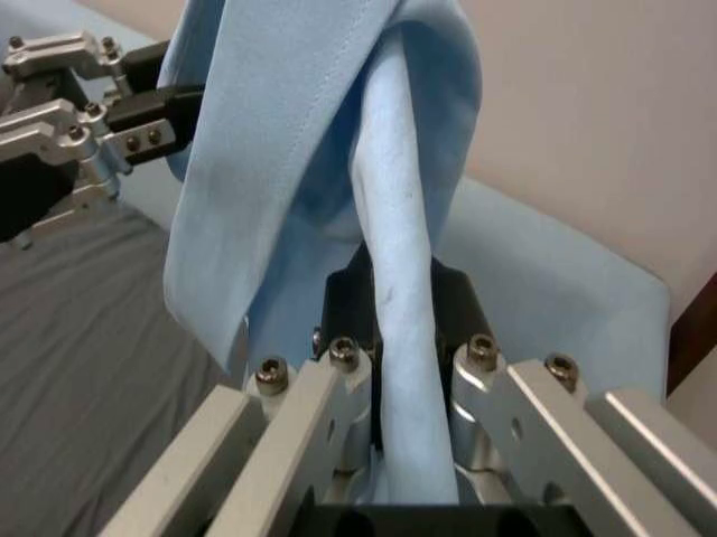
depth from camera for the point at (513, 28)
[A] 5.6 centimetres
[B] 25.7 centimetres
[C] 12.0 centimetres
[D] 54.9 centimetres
D
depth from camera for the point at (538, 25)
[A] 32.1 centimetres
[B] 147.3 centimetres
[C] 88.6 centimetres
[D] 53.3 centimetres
D
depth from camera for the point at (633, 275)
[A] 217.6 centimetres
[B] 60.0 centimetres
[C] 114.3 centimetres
B
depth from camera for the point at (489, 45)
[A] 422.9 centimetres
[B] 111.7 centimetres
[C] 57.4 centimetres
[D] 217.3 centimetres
C
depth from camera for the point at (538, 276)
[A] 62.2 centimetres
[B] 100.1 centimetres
A
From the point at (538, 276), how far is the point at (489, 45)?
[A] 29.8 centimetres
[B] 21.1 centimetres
A
